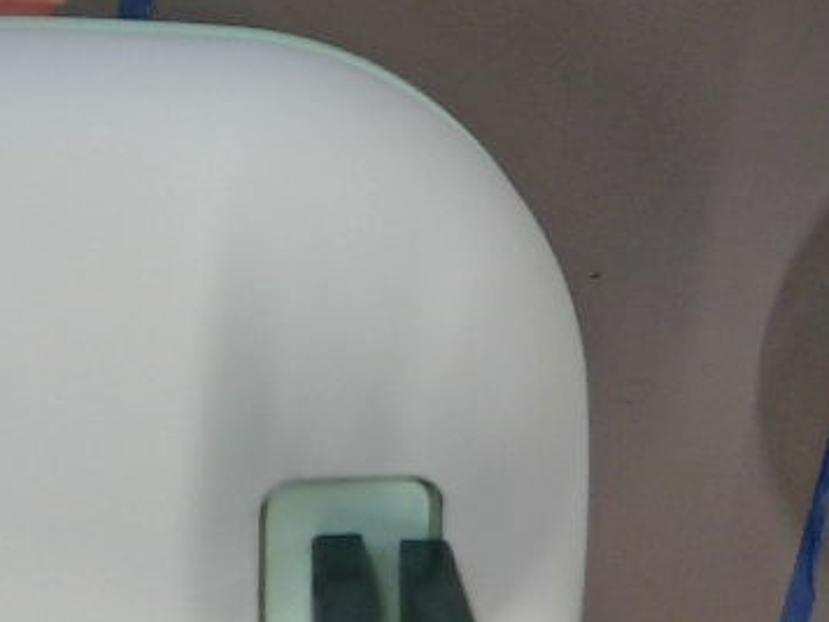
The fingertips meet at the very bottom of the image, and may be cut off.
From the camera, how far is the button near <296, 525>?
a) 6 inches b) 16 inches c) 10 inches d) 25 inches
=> a)
